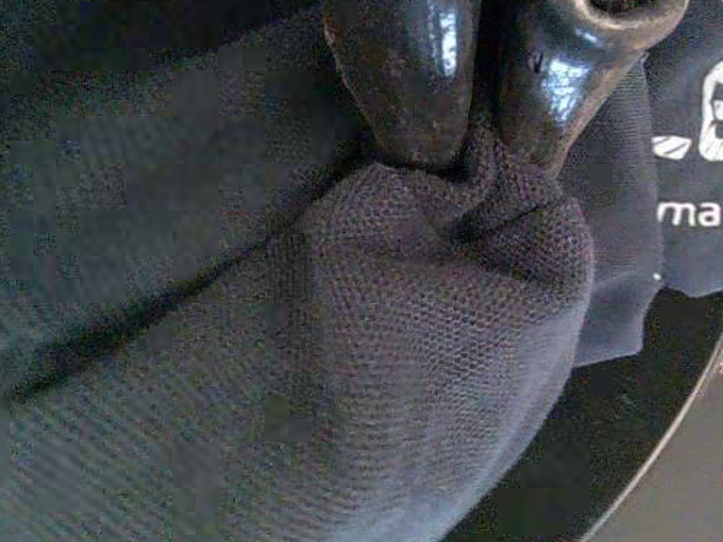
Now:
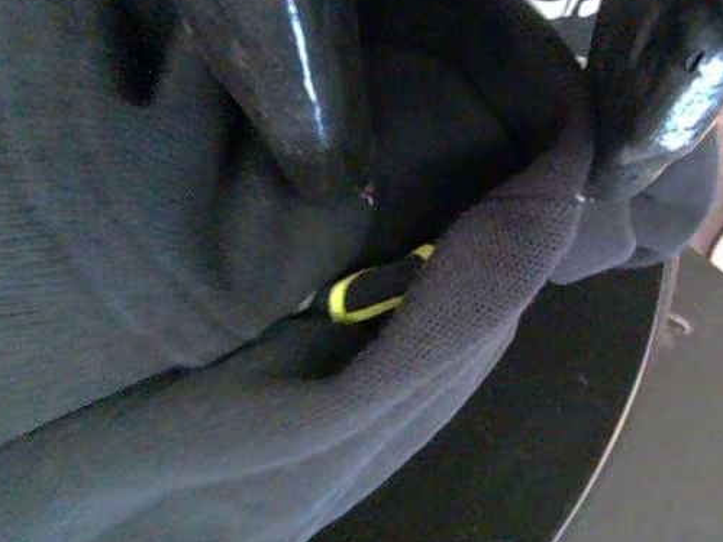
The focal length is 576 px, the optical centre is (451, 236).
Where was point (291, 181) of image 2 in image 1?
moved
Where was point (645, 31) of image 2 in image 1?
on the gripper
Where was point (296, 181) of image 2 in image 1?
moved
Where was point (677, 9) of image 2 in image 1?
on the gripper
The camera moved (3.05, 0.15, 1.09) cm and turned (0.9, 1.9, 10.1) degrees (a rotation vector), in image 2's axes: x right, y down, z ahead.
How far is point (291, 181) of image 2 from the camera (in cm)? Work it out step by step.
Match in image 1: it moved, so can't triangulate
Depth ≈ 8.2 cm
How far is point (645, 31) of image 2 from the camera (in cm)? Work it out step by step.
Match in image 1: it moves with the camera, so can't triangulate
Depth ≈ 6.5 cm
